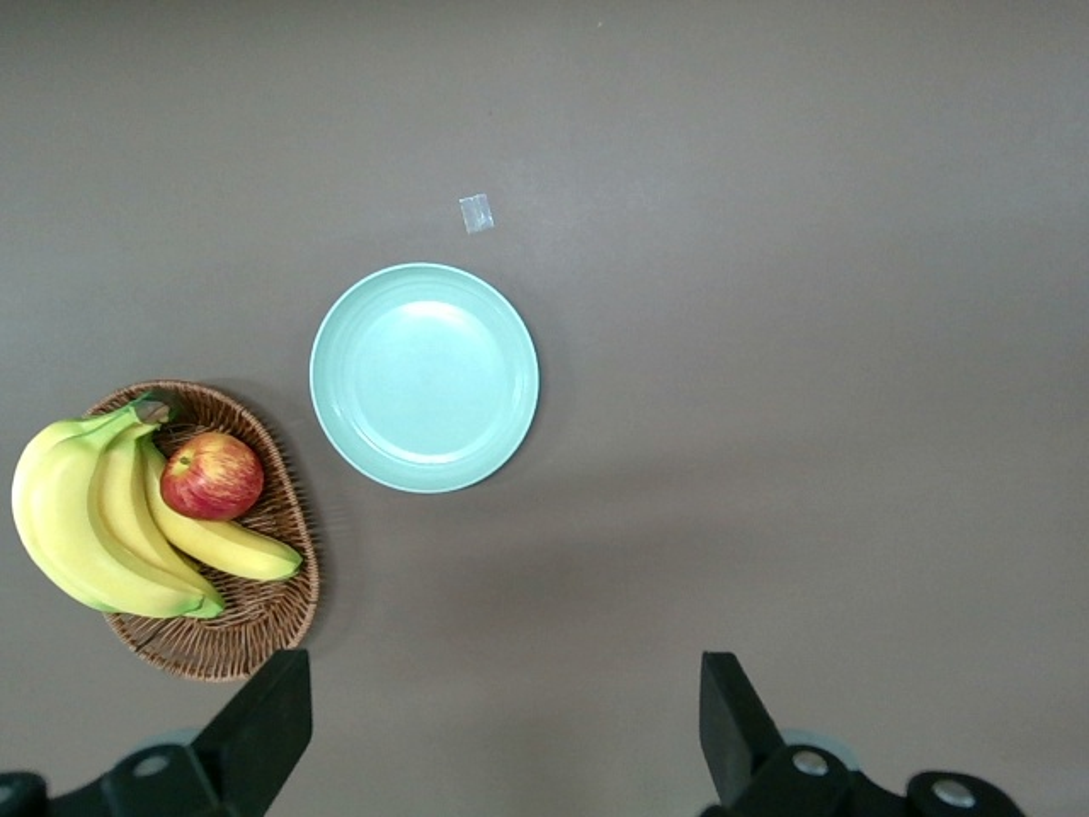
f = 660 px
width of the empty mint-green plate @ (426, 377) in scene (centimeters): 19.9
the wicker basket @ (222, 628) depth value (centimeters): 61.5
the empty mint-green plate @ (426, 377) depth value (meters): 0.583
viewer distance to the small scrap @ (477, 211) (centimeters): 56.9
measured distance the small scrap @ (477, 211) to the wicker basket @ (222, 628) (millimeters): 451
